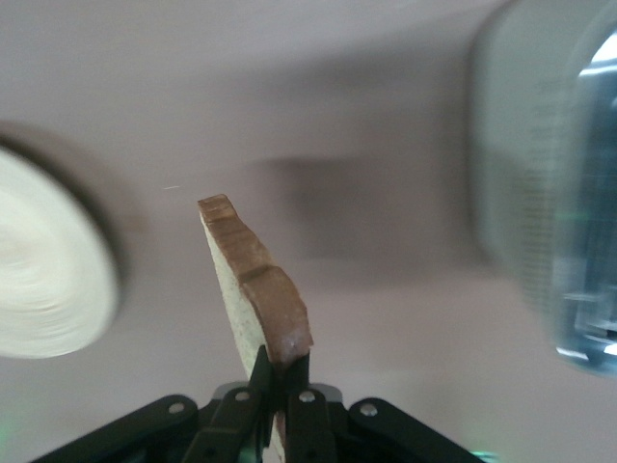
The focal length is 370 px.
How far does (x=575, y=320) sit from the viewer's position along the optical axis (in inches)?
9.54

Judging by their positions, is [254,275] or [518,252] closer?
[254,275]

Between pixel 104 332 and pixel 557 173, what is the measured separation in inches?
22.48

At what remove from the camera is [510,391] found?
20.82 inches

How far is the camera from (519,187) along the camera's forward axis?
0.879 ft

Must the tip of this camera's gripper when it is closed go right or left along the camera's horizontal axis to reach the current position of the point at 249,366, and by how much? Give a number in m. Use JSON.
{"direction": "left", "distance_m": 0.025}

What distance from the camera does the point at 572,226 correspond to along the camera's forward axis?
214 mm

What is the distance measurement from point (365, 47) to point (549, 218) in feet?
0.705

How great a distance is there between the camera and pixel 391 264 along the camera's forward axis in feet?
1.452

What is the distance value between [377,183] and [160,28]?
255 mm

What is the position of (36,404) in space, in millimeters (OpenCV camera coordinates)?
(-463, 289, 623)

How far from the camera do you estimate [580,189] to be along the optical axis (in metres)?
0.203

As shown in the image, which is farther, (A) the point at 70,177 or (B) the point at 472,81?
(A) the point at 70,177

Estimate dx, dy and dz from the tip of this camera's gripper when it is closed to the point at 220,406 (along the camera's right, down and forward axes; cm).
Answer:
(-1.7, -0.7, -5.0)

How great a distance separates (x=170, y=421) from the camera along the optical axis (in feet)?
0.340

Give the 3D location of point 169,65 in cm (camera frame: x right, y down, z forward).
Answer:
(-13.6, -16.1, 35.4)

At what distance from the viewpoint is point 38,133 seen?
39.7cm

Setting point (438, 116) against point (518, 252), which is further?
point (438, 116)

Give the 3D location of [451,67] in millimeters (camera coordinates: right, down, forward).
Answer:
(128, -151, 337)

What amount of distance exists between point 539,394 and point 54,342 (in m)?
0.679

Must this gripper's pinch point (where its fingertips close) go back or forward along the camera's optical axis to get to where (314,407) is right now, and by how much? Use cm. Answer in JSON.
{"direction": "back", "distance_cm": 5.1}

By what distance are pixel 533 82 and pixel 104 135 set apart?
15.46 inches

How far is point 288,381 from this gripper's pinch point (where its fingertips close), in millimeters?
33

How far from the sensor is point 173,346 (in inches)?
21.03

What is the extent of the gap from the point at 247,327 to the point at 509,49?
264 mm

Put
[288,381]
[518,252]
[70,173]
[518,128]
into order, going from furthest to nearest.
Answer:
[70,173], [518,252], [518,128], [288,381]

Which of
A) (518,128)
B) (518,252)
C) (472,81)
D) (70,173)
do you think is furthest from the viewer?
(70,173)
